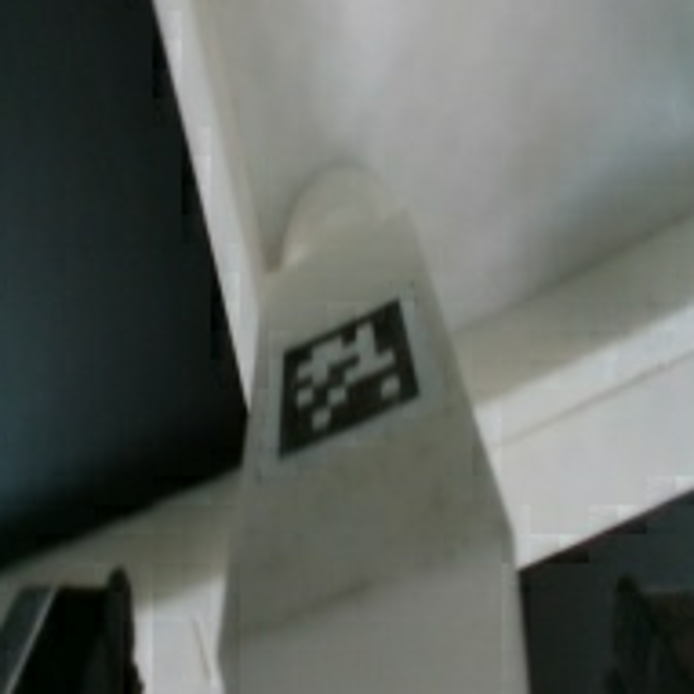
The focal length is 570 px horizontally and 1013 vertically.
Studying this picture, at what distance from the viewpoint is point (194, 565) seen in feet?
0.49

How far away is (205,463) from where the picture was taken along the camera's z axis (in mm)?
162

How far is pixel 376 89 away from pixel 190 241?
0.05 m

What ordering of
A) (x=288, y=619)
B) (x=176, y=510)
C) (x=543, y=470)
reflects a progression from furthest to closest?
(x=176, y=510), (x=543, y=470), (x=288, y=619)

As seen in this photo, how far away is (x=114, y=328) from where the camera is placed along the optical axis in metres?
0.15

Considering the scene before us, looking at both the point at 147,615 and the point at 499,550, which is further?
the point at 147,615

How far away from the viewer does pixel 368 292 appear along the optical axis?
0.335 feet

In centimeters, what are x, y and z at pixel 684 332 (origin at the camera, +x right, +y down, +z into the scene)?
(7.8, -0.2, 13.5)

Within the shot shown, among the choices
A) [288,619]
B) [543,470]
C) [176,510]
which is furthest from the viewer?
[176,510]

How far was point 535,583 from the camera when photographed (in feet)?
0.58

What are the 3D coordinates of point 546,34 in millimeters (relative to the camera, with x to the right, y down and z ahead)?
(50, -44, 144)

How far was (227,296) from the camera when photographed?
0.12 m

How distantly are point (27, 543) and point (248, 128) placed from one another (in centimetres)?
9.3

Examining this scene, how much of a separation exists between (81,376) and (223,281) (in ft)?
0.18

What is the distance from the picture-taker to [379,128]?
0.14 metres

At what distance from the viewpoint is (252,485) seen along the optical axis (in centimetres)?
7.7

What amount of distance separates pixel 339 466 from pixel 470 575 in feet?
0.06

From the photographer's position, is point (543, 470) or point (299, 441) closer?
point (299, 441)

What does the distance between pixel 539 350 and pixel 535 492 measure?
1.9cm

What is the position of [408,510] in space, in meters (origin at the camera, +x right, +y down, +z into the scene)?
(0.007, 0.010, 0.065)

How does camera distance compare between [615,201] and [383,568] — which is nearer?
[383,568]

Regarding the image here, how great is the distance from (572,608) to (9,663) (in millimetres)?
159

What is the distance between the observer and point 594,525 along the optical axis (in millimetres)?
144
